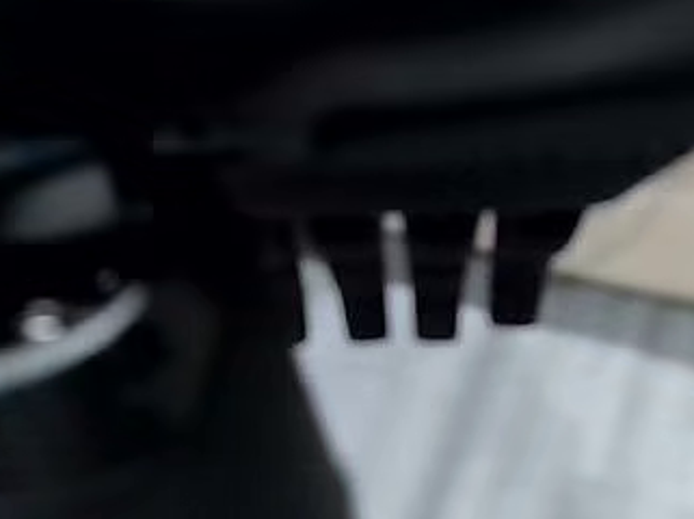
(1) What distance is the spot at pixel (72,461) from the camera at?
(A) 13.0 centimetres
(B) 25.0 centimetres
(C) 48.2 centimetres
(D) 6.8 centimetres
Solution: (D) 6.8 centimetres
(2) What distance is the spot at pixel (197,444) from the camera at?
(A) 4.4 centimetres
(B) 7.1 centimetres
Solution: (B) 7.1 centimetres
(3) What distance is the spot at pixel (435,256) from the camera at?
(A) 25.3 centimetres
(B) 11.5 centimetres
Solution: (B) 11.5 centimetres
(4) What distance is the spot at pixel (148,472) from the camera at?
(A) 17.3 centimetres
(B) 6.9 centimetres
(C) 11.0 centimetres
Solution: (B) 6.9 centimetres
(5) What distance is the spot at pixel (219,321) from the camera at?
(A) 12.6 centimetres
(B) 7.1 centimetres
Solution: (B) 7.1 centimetres
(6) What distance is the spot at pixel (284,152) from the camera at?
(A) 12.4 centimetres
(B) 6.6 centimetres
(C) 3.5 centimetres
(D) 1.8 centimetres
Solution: (B) 6.6 centimetres
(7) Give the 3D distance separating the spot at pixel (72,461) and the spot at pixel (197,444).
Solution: 1.2 centimetres
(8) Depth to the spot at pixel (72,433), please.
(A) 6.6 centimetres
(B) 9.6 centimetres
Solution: (A) 6.6 centimetres
